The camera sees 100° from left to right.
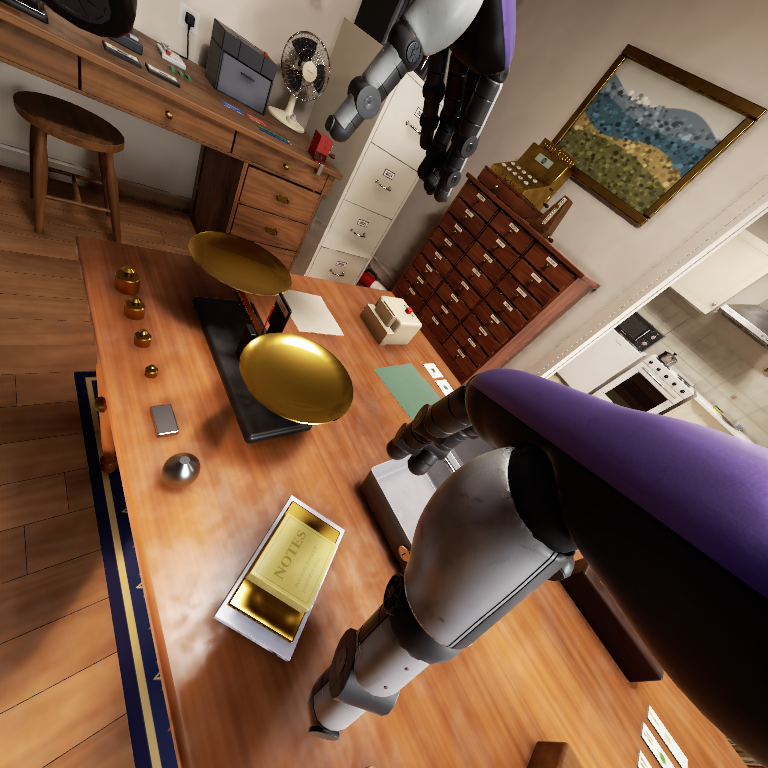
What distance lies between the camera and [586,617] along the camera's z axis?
1.945 ft

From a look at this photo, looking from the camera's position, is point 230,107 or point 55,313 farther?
point 230,107

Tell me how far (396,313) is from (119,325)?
54.9 cm

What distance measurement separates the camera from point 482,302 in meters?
2.013

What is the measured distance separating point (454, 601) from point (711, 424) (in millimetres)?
4631

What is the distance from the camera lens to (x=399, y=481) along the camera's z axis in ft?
1.838

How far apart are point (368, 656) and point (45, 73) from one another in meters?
1.766

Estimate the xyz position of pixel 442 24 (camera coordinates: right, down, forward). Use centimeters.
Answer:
(5.7, -34.8, 30.8)

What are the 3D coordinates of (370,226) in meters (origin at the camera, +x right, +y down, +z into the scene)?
(-0.091, -1.056, 2.130)

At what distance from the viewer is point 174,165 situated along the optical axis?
1863mm

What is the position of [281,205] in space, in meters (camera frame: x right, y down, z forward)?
(-0.556, -0.969, 1.724)

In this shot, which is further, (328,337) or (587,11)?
(587,11)

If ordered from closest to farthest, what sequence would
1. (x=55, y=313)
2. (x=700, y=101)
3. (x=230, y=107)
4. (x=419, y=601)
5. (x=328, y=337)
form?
(x=419, y=601) < (x=328, y=337) < (x=55, y=313) < (x=230, y=107) < (x=700, y=101)

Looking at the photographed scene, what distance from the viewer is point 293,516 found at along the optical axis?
1.290ft

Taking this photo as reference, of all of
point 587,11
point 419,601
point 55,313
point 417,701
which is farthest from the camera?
point 587,11

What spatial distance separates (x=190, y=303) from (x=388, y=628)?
1.970ft

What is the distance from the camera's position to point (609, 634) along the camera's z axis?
22.40 inches

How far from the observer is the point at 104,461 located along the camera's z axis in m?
0.942

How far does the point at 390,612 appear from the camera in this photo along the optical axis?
14.1cm

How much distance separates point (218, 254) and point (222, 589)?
1.558 feet

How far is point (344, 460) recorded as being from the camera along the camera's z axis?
0.530 metres

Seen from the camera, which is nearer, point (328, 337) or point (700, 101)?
point (328, 337)

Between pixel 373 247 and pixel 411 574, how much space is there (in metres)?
2.405
